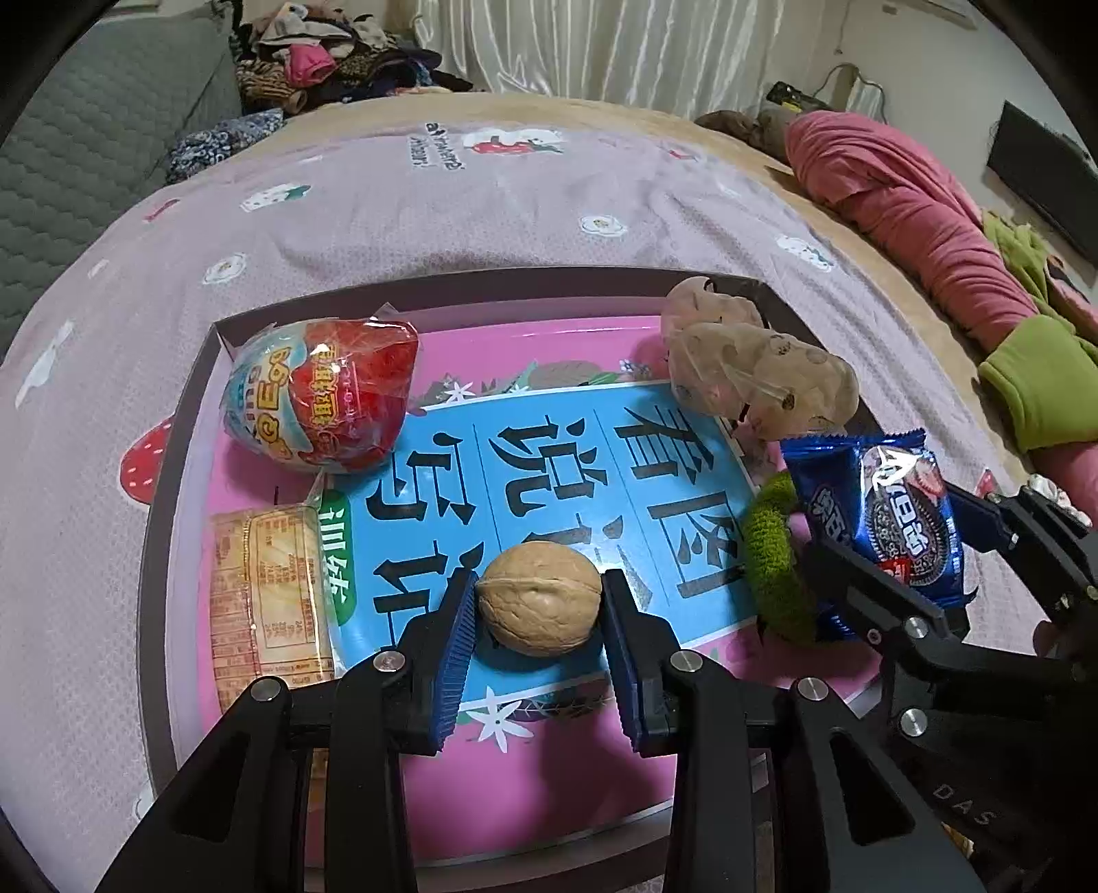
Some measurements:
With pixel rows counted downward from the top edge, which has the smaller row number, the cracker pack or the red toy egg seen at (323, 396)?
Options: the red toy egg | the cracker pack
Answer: the red toy egg
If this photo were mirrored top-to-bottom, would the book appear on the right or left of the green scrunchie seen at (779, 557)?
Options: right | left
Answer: left
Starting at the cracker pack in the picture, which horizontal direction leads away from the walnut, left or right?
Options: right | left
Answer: left
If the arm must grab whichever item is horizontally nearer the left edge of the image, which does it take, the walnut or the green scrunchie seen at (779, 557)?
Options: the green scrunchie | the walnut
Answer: the walnut
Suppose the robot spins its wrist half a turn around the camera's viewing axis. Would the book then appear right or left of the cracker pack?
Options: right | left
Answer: left
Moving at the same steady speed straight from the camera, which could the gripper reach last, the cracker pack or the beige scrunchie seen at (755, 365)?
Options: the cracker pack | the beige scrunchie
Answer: the beige scrunchie
